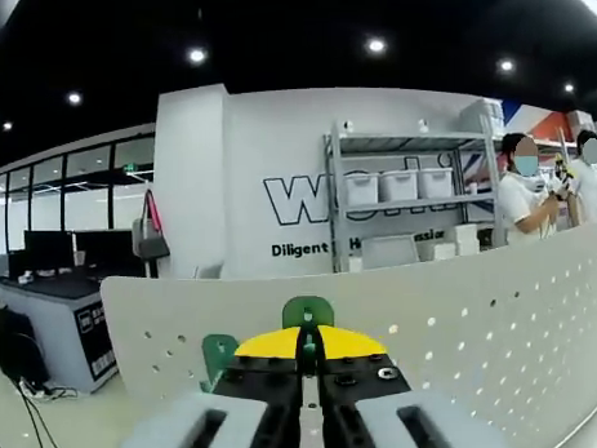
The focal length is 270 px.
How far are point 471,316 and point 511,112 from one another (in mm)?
4016

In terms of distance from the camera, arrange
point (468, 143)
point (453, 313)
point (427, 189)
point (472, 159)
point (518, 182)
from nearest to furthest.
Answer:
point (453, 313) → point (518, 182) → point (427, 189) → point (468, 143) → point (472, 159)

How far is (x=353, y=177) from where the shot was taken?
2.034m

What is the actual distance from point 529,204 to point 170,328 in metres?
1.700

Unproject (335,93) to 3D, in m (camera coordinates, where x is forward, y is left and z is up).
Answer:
(2.634, -0.395, 1.373)

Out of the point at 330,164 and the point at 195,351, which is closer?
the point at 195,351

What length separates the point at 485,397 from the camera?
0.149 m

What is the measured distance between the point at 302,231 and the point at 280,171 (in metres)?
0.621

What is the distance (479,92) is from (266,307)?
3.993 metres

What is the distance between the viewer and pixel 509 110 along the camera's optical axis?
2.628 metres

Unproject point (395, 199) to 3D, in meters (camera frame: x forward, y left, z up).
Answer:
(2.035, -0.757, 0.183)

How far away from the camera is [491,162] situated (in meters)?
1.960

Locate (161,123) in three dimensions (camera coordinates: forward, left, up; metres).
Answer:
(2.318, 1.362, 0.964)

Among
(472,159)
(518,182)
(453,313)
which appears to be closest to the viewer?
(453,313)

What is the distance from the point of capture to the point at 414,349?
0.489 feet

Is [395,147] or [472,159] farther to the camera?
[472,159]

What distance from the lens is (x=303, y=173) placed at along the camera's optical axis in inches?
102.48

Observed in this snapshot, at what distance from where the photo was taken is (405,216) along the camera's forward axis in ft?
8.410

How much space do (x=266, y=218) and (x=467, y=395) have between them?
248.6cm

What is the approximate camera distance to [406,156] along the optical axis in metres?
2.615

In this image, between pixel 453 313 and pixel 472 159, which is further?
pixel 472 159

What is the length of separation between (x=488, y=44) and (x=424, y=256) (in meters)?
2.587

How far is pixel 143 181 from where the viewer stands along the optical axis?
3.021 m
